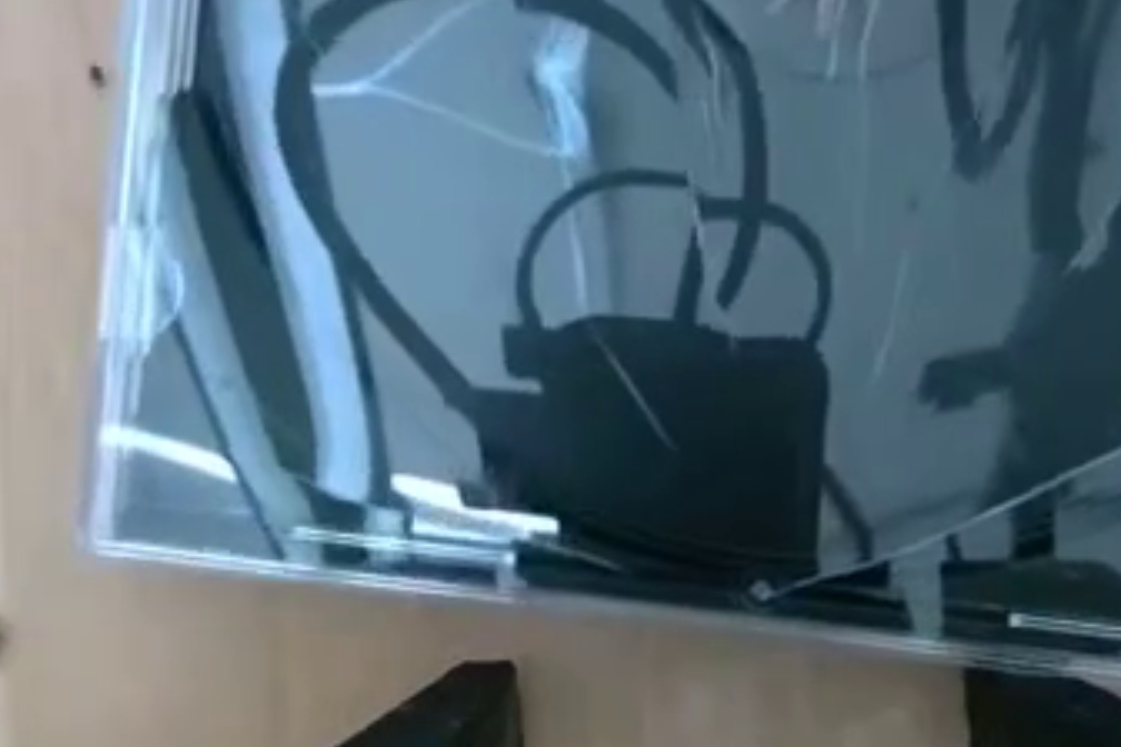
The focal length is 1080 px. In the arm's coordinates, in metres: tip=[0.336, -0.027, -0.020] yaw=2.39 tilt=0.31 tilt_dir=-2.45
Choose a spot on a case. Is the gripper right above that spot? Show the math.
Case: at (849, 261)
Spot straight below the gripper: (739, 678)
Error right in the image: about 0.011 m
Error up in the image: about 0.041 m
Image right, in the arm's axes = (cos(yaw), sin(yaw)) = (cos(2.39), sin(2.39)) = (-0.731, 0.683)
Image up, in the arm's axes = (-sin(yaw), cos(yaw)) = (-0.683, -0.731)
Move = error right * image right + error up * image up = 0.011 * (-0.731, 0.683) + 0.041 * (-0.683, -0.731) = (-0.036, -0.022) m
Target = tip + move = (0.336, -0.027) + (-0.036, -0.022) = (0.300, -0.049) m
Length of the move = sqrt((-0.036)^2 + (-0.022)^2) = 0.042 m
Lined up (within 0.02 m)? 0.042 >= 0.02, so no
